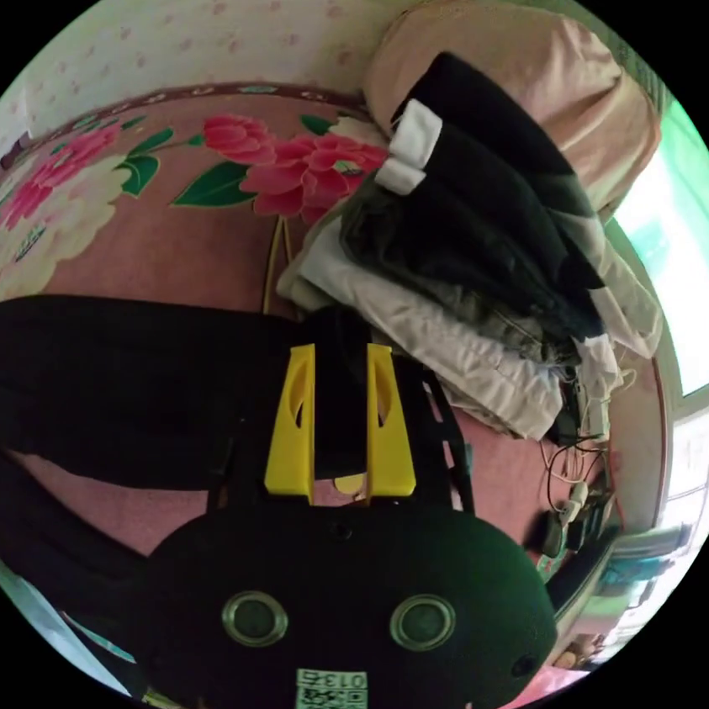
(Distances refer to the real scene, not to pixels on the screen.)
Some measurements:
Straight-line distance, the spot at pixel 527,459 to the spot at pixel 326,141: 1.035m.
Measured in 3D, the distance from the spot at pixel 537,351 to the spot at pixel 502,376 is 0.058m.
The spot at pixel 495,468 lies at a distance from the spot at pixel 145,431 of about 0.578m.
How much farther the spot at pixel 527,459 is than the spot at pixel 537,351 from the camera: 0.165m.
The distance from the camera to the spot at pixel 145,431 is 0.215m.
Looking through the camera, the spot at pixel 502,376 is about 0.287m away.
From the look of it, the spot at pixel 304,145 is 0.526m from the camera.
